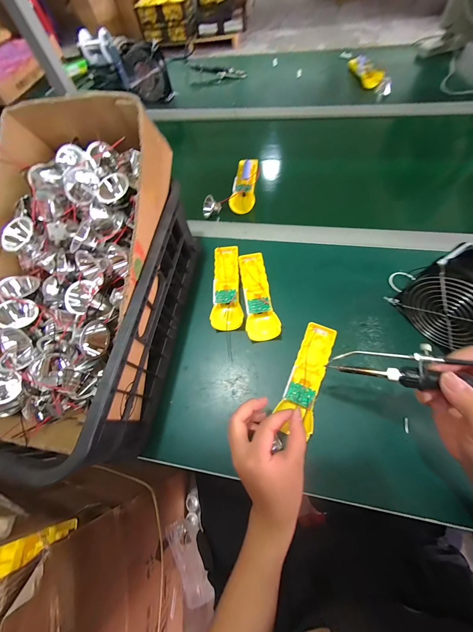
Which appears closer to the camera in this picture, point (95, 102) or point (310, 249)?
point (95, 102)

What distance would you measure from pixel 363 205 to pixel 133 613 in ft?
5.194

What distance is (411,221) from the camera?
1.047 metres

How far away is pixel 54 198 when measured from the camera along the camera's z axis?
30.5cm

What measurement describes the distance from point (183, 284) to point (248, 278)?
0.392 ft

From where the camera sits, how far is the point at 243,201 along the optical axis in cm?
49.0

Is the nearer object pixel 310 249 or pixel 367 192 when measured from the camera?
pixel 310 249

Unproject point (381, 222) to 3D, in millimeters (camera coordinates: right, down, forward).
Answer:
(729, -469, 1185)

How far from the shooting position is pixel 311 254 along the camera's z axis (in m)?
0.426

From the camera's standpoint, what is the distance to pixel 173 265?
372 millimetres

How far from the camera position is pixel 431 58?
0.713 meters

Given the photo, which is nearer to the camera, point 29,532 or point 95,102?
point 95,102

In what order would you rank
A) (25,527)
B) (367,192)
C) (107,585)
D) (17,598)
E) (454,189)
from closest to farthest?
1. (17,598)
2. (25,527)
3. (107,585)
4. (454,189)
5. (367,192)

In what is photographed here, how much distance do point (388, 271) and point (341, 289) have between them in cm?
9.2

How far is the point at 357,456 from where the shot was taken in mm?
309

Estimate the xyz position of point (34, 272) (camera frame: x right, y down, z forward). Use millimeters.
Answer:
(-297, -64, 346)

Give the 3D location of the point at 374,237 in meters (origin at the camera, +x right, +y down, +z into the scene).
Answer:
(0.266, -0.151, 0.451)

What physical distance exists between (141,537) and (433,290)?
72.6cm

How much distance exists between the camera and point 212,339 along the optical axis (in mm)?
391

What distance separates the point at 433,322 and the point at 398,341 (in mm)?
51

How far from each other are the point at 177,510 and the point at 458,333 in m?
0.867

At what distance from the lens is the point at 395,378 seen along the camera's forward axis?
0.748 ft

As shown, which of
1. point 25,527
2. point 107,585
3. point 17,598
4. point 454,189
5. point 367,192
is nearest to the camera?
point 17,598
